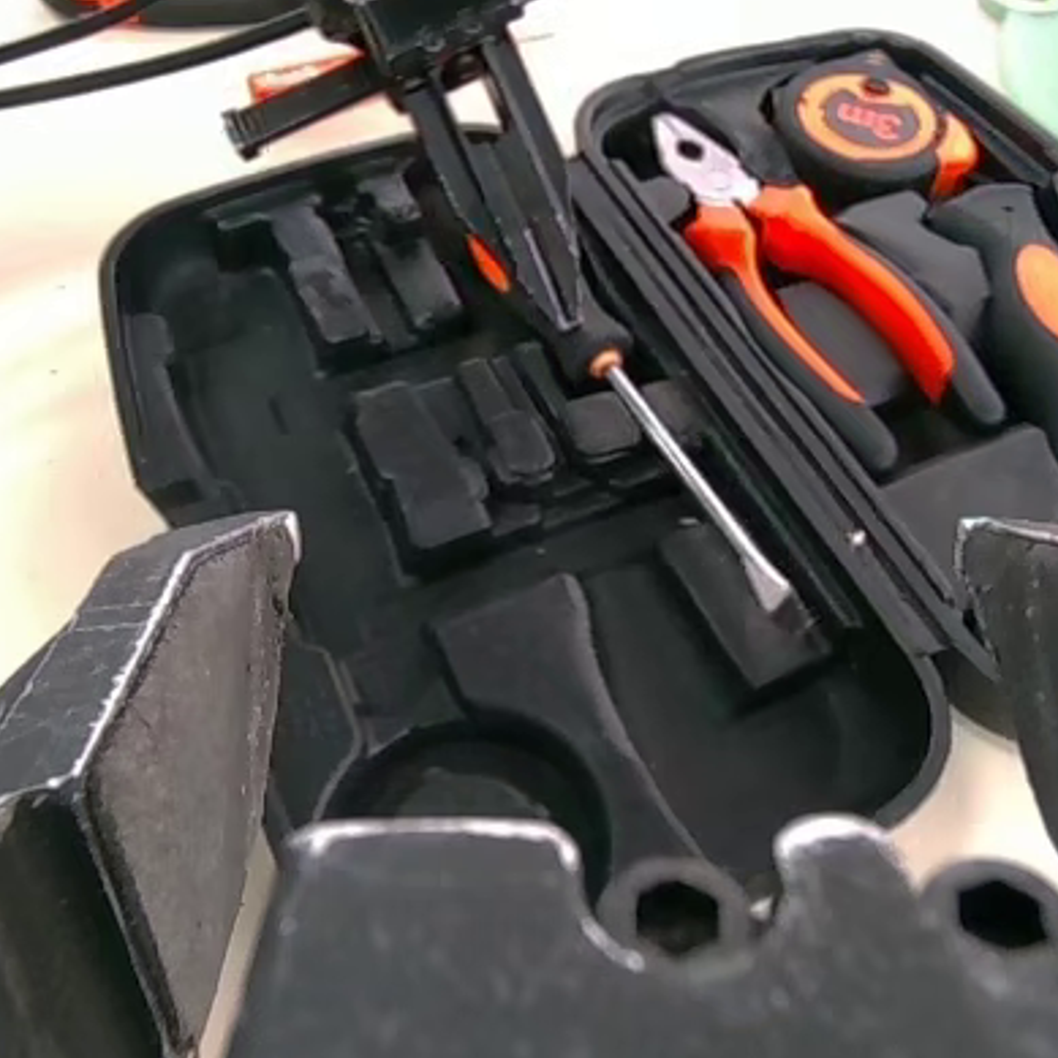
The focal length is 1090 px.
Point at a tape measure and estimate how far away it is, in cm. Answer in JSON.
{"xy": [863, 134], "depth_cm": 34.4}
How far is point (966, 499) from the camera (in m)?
0.26
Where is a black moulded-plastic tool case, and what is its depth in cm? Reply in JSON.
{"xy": [526, 637], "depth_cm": 24.1}
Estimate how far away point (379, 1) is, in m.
0.25
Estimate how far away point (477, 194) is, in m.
0.28
